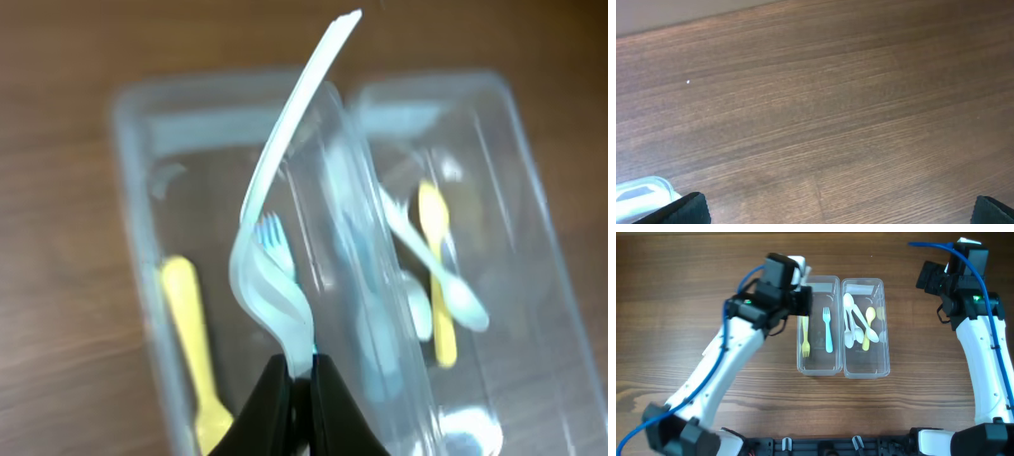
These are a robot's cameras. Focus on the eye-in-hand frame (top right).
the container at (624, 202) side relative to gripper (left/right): left
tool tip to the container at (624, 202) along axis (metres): 0.117
